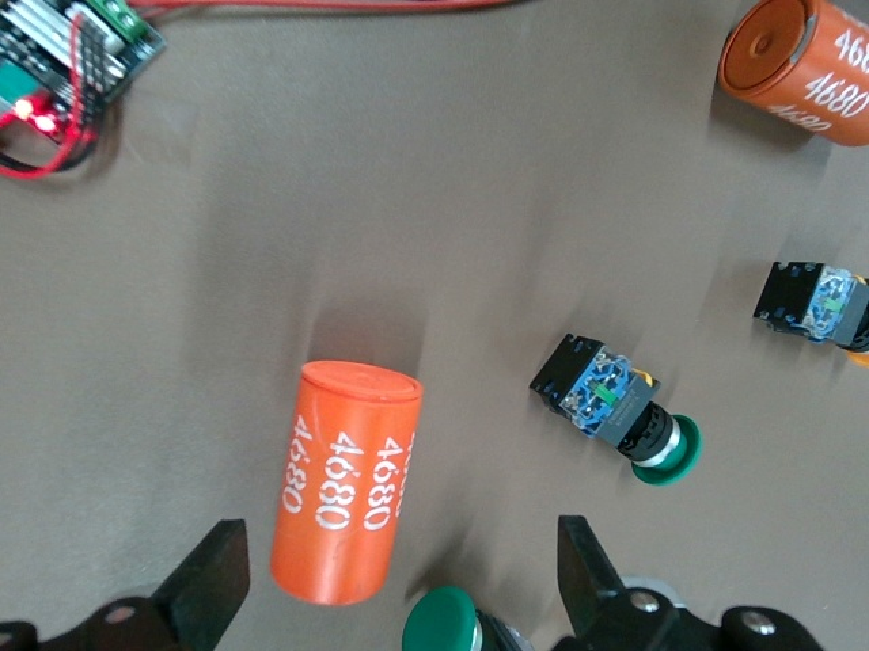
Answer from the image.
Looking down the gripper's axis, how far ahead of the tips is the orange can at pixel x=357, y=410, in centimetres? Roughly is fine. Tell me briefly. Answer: Something like 2 centimeters.
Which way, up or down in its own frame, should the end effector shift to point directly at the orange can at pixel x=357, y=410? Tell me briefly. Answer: Shift up.
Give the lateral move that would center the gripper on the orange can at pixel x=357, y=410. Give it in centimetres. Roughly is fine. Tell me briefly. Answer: That's 2 centimeters to the left.
